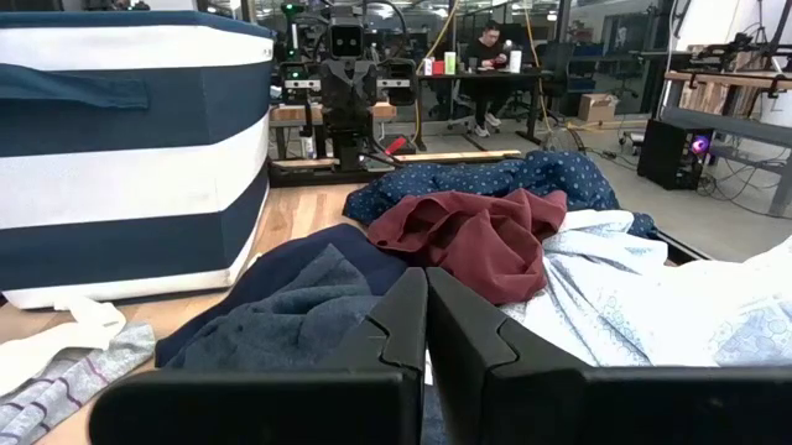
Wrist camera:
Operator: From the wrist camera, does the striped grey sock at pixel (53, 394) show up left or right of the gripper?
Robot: Left, judging by the image.
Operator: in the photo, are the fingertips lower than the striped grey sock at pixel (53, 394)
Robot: No.
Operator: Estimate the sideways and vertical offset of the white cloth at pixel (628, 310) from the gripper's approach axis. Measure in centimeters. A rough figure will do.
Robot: It's 14 centimeters right and 9 centimeters down.
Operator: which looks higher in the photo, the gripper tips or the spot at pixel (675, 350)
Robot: In the photo, the gripper tips appear higher than the spot at pixel (675, 350).
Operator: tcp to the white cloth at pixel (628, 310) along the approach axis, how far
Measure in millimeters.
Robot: About 124 millimeters.
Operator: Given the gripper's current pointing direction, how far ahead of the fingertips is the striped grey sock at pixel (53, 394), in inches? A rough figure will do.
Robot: 5 inches or so.
